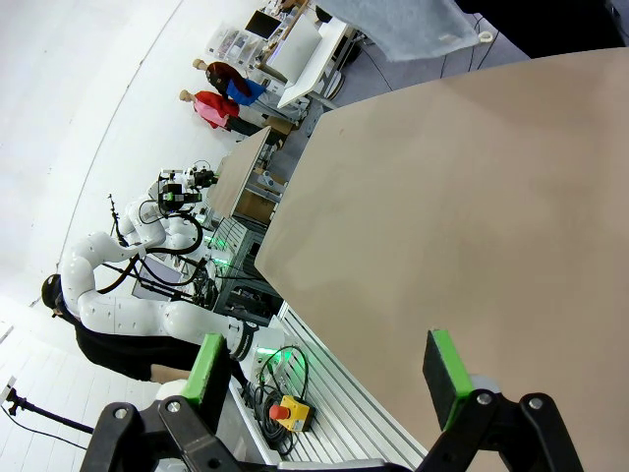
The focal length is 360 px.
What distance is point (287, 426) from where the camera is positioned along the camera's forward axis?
2.640ft

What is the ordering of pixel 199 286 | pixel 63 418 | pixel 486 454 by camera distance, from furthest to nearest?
pixel 199 286 → pixel 63 418 → pixel 486 454

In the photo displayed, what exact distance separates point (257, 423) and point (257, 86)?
4449 millimetres

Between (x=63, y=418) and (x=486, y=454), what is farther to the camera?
(x=63, y=418)

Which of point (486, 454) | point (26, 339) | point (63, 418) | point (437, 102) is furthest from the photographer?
point (26, 339)

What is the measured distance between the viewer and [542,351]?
31.7cm

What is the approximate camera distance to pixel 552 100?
405mm

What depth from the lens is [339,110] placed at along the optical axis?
109.6 cm

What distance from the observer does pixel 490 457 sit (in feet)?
1.012

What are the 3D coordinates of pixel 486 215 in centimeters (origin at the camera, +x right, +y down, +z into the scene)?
(23.9, -3.7, 45.8)

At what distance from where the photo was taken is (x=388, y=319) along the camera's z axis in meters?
0.553

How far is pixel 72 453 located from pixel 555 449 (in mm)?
3390

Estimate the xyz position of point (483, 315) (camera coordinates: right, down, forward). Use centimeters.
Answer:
(20.9, 9.1, 40.5)

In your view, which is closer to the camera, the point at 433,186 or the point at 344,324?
the point at 433,186

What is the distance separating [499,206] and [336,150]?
0.613 meters

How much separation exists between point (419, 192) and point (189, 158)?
4.894m

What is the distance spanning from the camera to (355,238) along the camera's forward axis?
731 mm

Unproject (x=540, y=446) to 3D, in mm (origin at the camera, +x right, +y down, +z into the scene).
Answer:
(64, 59, 76)

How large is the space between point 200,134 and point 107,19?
2.361m

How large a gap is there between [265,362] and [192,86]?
4.762 meters

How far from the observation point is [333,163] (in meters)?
0.970

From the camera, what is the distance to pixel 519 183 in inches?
16.70

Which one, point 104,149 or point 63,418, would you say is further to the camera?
point 104,149
